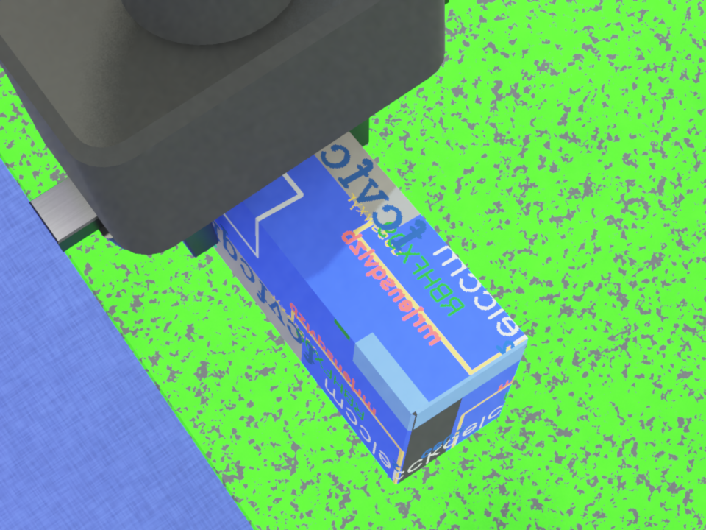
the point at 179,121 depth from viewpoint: 296mm
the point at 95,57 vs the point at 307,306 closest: The point at 95,57
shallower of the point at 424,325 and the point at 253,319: The point at 424,325
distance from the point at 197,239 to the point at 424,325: 77mm
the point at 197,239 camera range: 383mm
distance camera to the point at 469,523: 725mm
